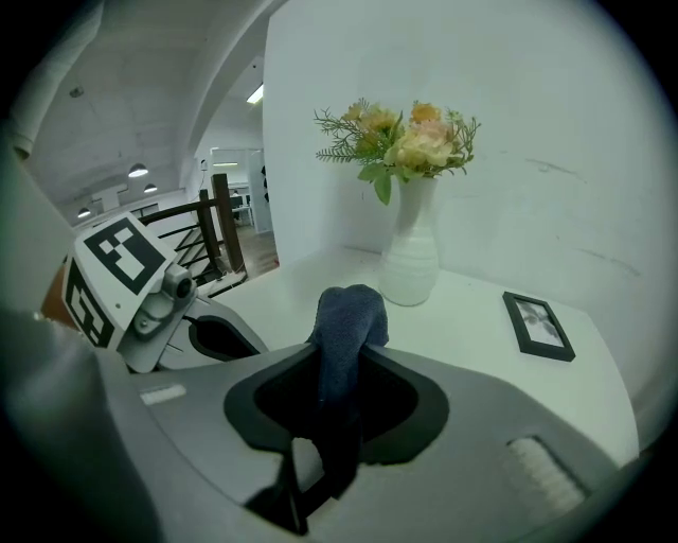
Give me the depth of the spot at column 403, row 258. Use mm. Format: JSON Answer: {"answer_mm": 222}
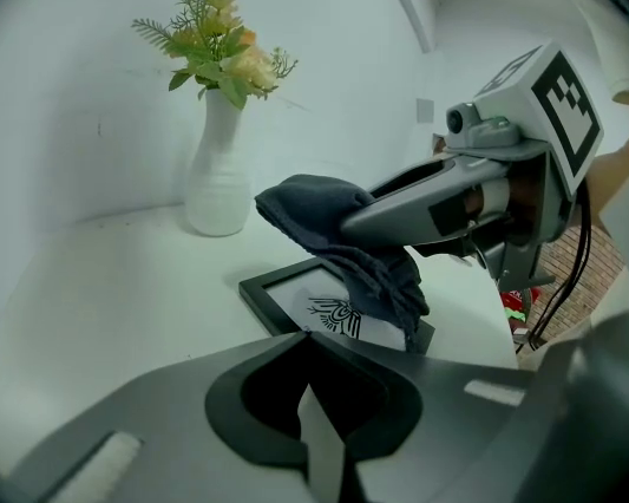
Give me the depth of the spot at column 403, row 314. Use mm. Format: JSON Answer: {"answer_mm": 105}
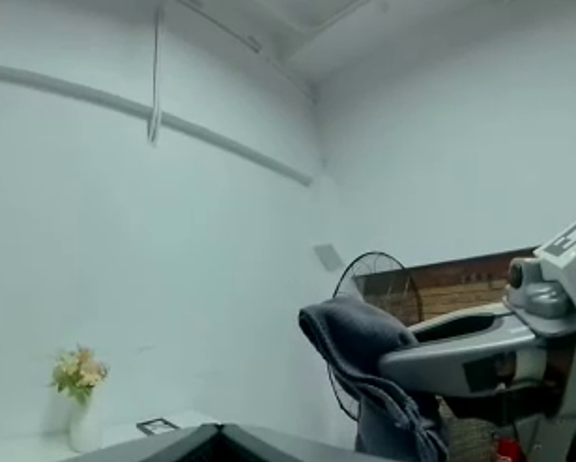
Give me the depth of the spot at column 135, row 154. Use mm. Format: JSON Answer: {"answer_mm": 1151}
